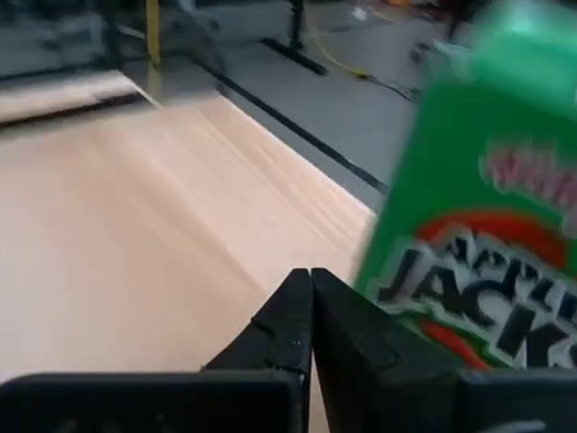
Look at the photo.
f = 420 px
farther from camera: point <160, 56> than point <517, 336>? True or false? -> True.
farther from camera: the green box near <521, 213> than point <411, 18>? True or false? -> False.
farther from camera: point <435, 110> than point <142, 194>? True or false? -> False.
